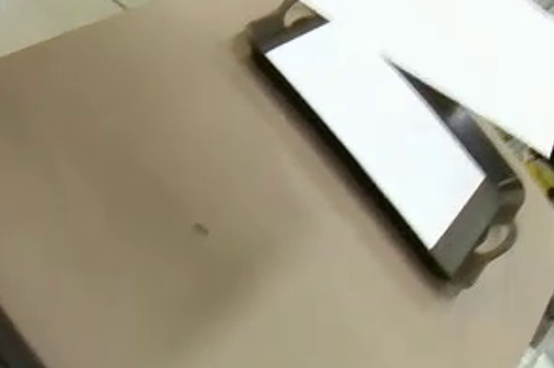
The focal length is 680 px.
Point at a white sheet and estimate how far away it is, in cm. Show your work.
Location: (373, 110)
Opposite edges: (307, 32), (459, 213)
Size in pixels = sqrt((459 - 307)**2 + (213 - 32)**2) = 236 px
True size ~ 30.1 cm
Depth = focal length * true size / size in pixels = 680 * 30.1 / 236 = 86.7 cm
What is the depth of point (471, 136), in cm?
89.0
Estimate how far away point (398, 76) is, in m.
0.885
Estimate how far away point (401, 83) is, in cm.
88.2
